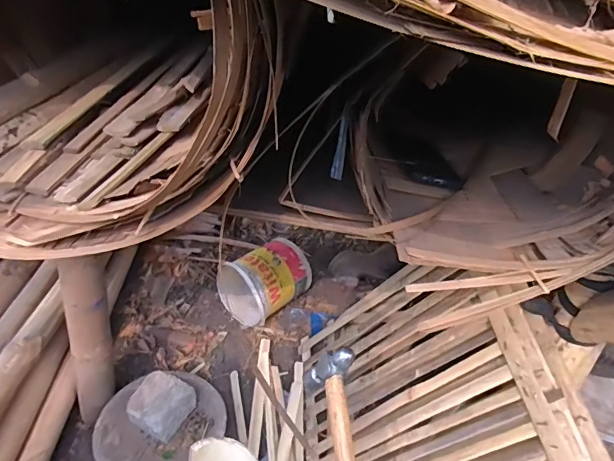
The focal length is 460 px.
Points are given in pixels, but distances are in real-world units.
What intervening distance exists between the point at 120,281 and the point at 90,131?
2.270ft

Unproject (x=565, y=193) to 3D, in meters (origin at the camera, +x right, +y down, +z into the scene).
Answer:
(0.337, -0.048, 0.598)

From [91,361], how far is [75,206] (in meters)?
0.54

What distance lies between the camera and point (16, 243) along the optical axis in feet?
1.49

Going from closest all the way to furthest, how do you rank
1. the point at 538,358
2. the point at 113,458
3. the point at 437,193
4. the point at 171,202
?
the point at 171,202 → the point at 437,193 → the point at 538,358 → the point at 113,458

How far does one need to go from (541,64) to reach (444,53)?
263 mm

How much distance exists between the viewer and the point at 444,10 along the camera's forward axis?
0.17 metres

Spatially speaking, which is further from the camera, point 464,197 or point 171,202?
point 464,197

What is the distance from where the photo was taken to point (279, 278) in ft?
3.79

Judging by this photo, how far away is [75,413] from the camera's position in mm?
957

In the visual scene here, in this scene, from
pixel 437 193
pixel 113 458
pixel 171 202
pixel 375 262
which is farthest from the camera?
pixel 375 262

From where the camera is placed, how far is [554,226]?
21.39 inches

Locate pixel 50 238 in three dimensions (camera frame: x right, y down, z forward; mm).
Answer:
(-251, 8, 449)

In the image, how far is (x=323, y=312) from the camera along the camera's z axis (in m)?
1.26

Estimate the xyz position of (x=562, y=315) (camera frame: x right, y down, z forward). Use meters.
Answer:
(0.399, 0.133, 0.716)

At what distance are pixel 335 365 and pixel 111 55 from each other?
0.69 m

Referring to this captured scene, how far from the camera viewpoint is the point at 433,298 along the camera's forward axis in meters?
0.92

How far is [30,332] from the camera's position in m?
0.90

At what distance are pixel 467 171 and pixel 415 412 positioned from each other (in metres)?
0.43

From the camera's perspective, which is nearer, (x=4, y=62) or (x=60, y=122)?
(x=60, y=122)

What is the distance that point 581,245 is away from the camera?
504mm

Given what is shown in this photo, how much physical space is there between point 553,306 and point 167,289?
93.9 cm

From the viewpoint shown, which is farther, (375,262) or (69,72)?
(375,262)
